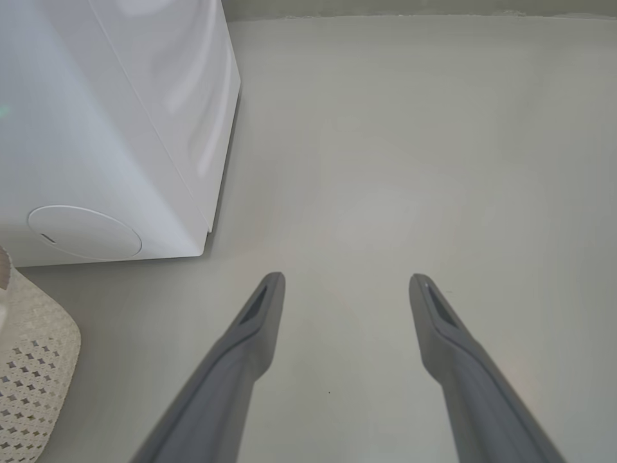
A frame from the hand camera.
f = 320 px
1. What's the distance to the washing machine near x=54, y=97 from the camera position, in mm?
about 216 millimetres
2. How far from the camera would you say the surface at x=389, y=51 is, in mm?
about 654 millimetres
3. What distance separates the surface at x=256, y=206 from the camera, in mm?
about 451 millimetres
4. Give me the range from the camera to the surface at x=499, y=137. Report lengths in mm.
about 486 millimetres
5. What's nearer the camera in this picture, the surface at x=259, y=194 or the surface at x=189, y=282?
the surface at x=189, y=282
